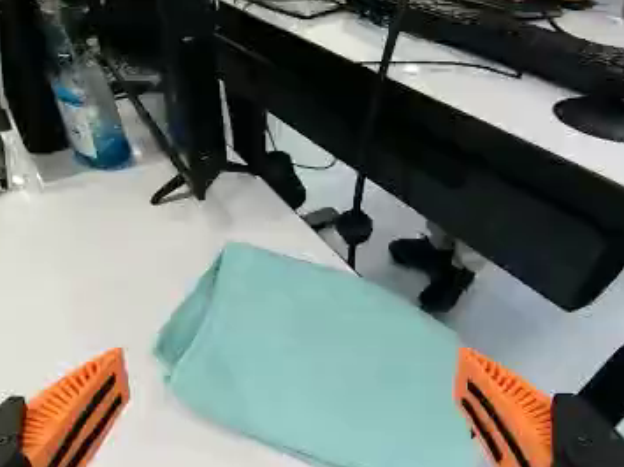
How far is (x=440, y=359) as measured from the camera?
1.201ft

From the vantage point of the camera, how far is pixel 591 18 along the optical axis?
2.125ft

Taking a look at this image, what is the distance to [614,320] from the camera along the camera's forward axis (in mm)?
1463

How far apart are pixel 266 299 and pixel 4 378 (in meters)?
0.240

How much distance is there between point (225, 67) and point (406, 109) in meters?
0.545

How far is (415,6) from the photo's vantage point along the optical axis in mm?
565

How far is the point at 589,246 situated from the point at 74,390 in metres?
0.405

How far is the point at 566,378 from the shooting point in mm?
1271

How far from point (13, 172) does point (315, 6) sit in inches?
19.43

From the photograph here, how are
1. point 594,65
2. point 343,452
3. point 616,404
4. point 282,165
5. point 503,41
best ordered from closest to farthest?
point 343,452 → point 594,65 → point 503,41 → point 616,404 → point 282,165

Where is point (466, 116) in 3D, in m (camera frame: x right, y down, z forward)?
(0.136, -0.102, 0.391)

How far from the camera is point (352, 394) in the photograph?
1.097 ft

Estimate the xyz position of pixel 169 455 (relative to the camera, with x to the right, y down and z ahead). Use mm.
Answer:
(-108, 168, 299)

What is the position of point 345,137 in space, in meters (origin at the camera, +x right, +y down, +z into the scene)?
(0.046, -0.135, 0.615)

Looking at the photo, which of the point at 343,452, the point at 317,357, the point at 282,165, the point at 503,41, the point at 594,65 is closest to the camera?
the point at 343,452

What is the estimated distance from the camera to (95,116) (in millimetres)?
569

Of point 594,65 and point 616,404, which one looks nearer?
point 594,65

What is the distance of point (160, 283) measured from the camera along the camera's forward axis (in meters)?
0.438

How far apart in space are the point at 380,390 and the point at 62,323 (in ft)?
1.004

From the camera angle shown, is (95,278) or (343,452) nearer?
(343,452)

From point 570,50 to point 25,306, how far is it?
0.598 meters

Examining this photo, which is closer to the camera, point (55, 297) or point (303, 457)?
point (303, 457)

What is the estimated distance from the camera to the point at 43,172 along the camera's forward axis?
1.955 ft
